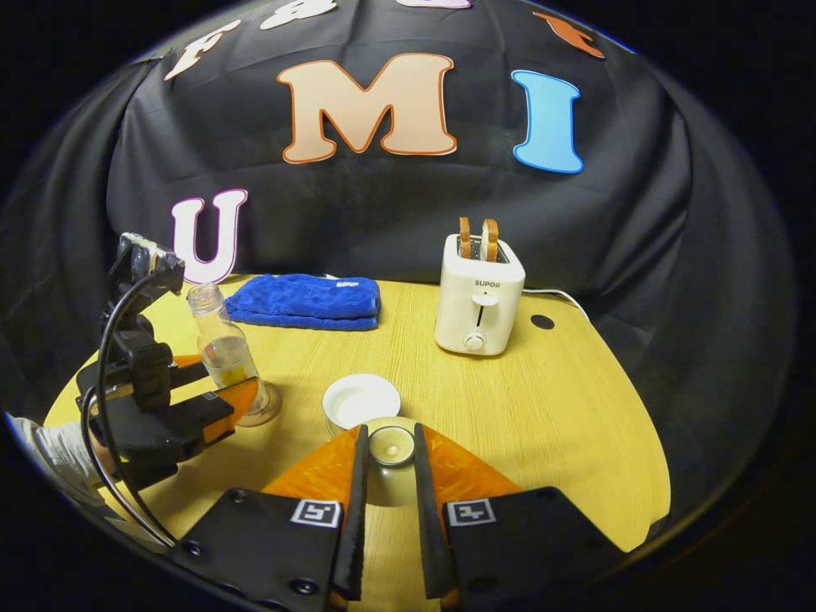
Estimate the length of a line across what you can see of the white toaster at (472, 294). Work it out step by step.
Actual size ≈ 12.1 cm
Edges: (439, 291), (519, 300)
Apparent size = √((519 - 439)² + (300 - 291)²) = 81 px
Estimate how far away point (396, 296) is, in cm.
63.2
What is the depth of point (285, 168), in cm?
52.8
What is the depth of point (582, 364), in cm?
39.9
